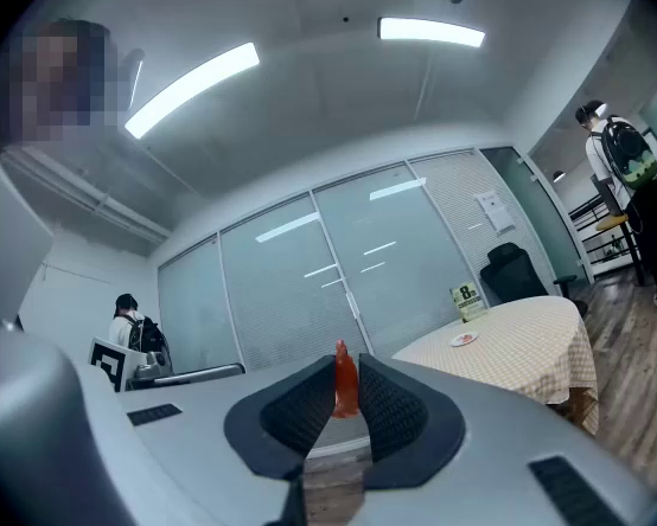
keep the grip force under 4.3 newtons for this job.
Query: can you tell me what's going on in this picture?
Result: a gripper with two dark jaws has an orange-red object between them in an office-like room with frosted glass panels, a cloth-covered table and a few people around.
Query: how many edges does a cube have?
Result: twelve edges
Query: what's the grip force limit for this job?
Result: the grip force limit is 4.3 newtons.
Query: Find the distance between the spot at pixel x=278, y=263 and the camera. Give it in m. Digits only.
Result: 1.63
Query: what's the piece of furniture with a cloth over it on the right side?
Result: it's a round table with a checkered tablecloth.
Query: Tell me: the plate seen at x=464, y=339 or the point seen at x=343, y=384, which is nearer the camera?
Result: point seen at x=343, y=384
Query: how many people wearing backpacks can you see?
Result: there are two people wearing backpacks.
